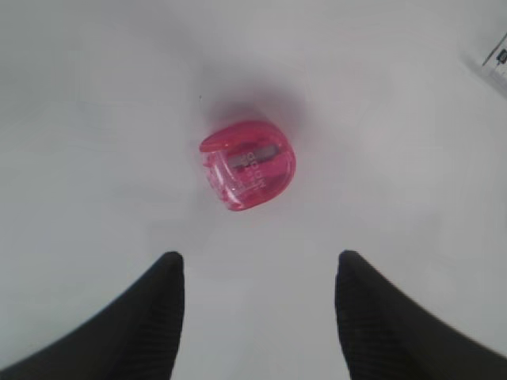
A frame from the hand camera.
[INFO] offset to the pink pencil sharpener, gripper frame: left by 0.5 cm, up by 2.0 cm, forward by 6.0 cm
